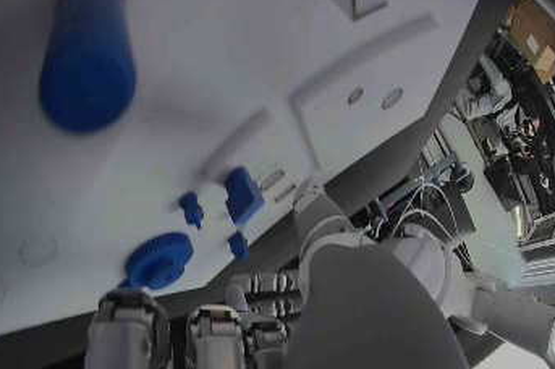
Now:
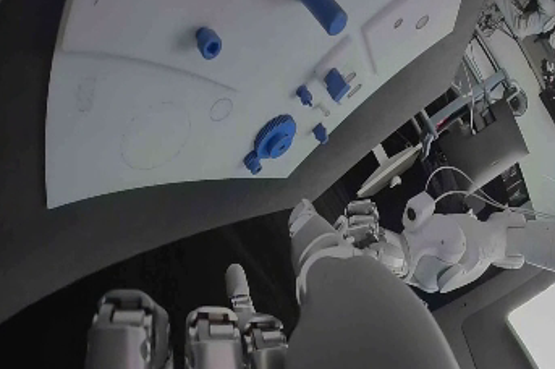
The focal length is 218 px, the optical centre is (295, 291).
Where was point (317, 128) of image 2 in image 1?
[234, 238]
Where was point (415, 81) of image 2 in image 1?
[370, 174]
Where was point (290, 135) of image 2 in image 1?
[180, 261]
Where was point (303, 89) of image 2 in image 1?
[190, 199]
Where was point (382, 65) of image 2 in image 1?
[328, 158]
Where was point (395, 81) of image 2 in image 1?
[346, 175]
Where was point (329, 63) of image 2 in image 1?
[230, 159]
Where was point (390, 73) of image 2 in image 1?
[340, 167]
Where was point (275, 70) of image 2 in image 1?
[116, 180]
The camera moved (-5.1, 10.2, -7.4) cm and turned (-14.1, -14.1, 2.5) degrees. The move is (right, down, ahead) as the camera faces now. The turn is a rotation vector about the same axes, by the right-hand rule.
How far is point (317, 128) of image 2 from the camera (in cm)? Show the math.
In image 1: (234, 238)
Lens distortion: too large to triangulate
Depth: about 30.2 cm
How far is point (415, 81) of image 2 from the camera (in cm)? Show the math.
In image 1: (370, 174)
Lens distortion: too large to triangulate
Depth: about 33.2 cm
